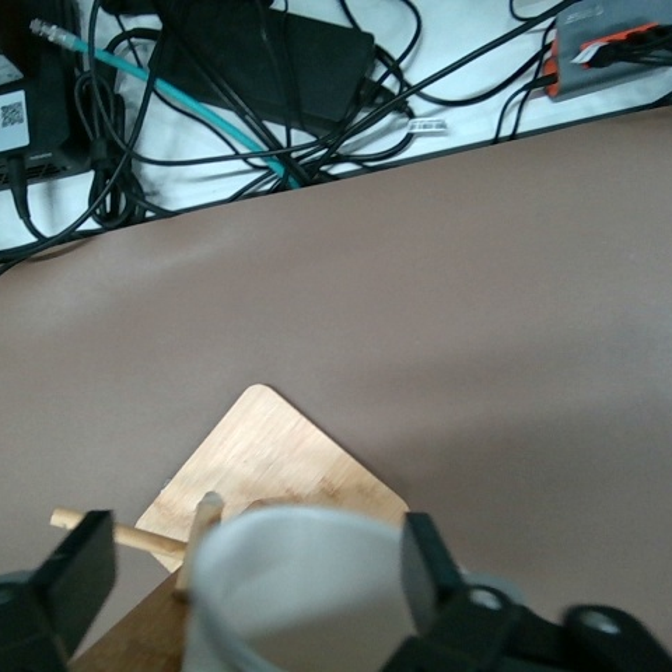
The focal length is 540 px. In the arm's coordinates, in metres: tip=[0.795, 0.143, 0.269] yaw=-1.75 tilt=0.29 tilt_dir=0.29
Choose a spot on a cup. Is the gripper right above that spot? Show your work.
Cup: at (296, 584)
Where the gripper would land: (265, 540)
Gap right in the picture ≈ 0.010 m
Gap up in the picture ≈ -0.014 m
Picture right, in the arm's axes = (cos(yaw), sin(yaw)) = (cos(-1.75), sin(-1.75)) = (-0.178, -0.984)
Picture up, in the arm's axes = (-sin(yaw), cos(yaw)) = (0.984, -0.178)
Move = gap right × picture right + gap up × picture up = 0.010 × (-0.178, -0.984) + (-0.014) × (0.984, -0.178) = (-0.016, -0.007) m
New position = tip + move = (0.795, 0.143) + (-0.016, -0.007) = (0.779, 0.136) m
Length of the move = √((-0.016)² + (-0.007)²) = 0.017 m
Lined up (within 0.02 m)? 0.017 < 0.02, so yes
